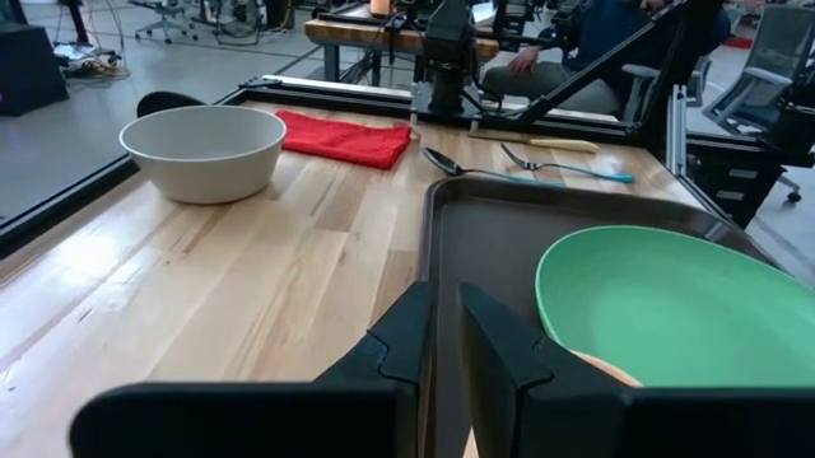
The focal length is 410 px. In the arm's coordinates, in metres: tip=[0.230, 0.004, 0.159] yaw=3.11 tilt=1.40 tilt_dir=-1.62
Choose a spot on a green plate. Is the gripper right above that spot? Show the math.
Green plate: pixel (657, 300)
Spot straight below the gripper: below the image
Gap right in the image ≈ 0.227 m
Gap up in the image ≈ 0.208 m
Image right, in the arm's axes = (cos(yaw), sin(yaw)) = (cos(3.11), sin(3.11)) = (-1.000, 0.032)
Image up, in the arm's axes = (-sin(yaw), cos(yaw)) = (-0.032, -1.000)
Move = gap right × image right + gap up × image up = 0.227 × (-1.000, 0.032) + 0.208 × (-0.032, -1.000) = (-0.234, -0.201) m
Goal = tip + move = (0.230, 0.004) + (-0.234, -0.201) = (-0.004, -0.197) m
Length of the move = √((-0.234)² + (-0.201)²) = 0.308 m
Lined up (within 0.02 m)? 0.308 ≥ 0.02, so no
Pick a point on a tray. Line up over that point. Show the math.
Tray: pixel (497, 220)
Spot straight below the gripper: below the image
Gap right in the image ≈ 0.102 m
Gap up in the image ≈ 0.342 m
Image right, in the arm's axes = (cos(yaw), sin(yaw)) = (cos(3.11), sin(3.11)) = (-1.000, 0.032)
Image up, in the arm's axes = (-sin(yaw), cos(yaw)) = (-0.032, -1.000)
Move = gap right × image right + gap up × image up = 0.102 × (-1.000, 0.032) + 0.342 × (-0.032, -1.000) = (-0.113, -0.339) m
Goal = tip + move = (0.230, 0.004) + (-0.113, -0.339) = (0.117, -0.335) m
Length of the move = √((-0.113)² + (-0.339)²) = 0.357 m
Already lined up (within 0.02 m)? 0.357 ≥ 0.02, so no
